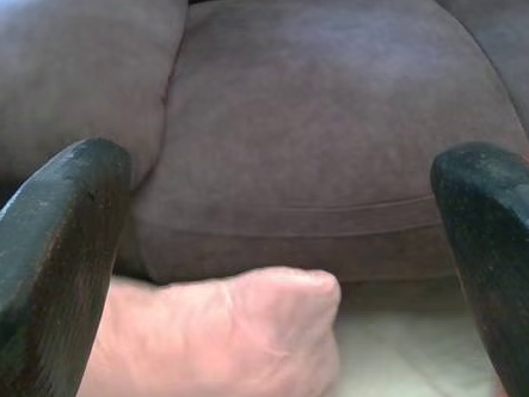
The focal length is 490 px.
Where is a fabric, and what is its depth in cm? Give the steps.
Position in the image: (318, 102)
Edges: (165, 142), (520, 129)
Size in the image = sqrt((520 - 165)^2 + (142 - 129)^2) = 355 px
True size: about 43.4 cm
Depth = focal length * true size / size in the image = 490 * 43.4 / 355 = 59.9 cm
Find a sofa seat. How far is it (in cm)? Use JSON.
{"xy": [511, 40], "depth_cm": 71.5}
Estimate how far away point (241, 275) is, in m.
0.591
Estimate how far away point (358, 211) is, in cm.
56.2
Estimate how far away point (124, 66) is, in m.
0.571
